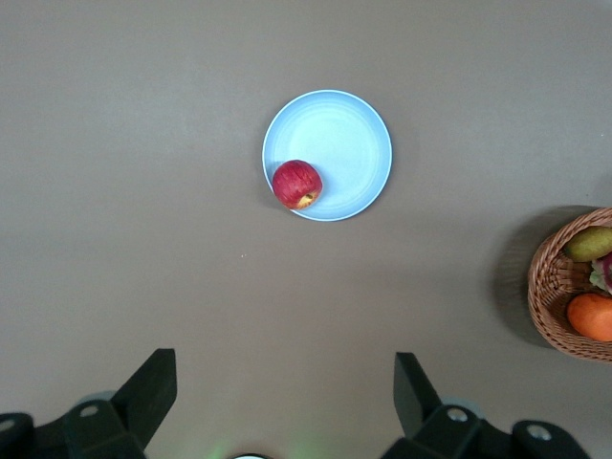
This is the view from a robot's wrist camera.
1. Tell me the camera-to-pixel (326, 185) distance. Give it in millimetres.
597
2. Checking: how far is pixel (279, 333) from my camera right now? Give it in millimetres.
655
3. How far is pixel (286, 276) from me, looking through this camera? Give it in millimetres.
636
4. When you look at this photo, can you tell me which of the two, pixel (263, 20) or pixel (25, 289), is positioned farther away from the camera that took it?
pixel (25, 289)
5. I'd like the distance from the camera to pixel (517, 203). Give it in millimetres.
599
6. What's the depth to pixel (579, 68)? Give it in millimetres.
559
